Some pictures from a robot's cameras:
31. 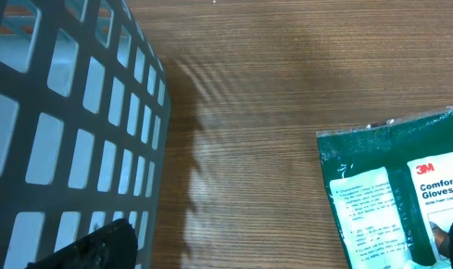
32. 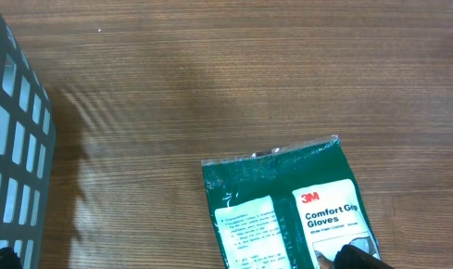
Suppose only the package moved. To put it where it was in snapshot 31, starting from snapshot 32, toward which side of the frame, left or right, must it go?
Right.
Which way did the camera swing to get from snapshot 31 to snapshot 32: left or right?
Right.
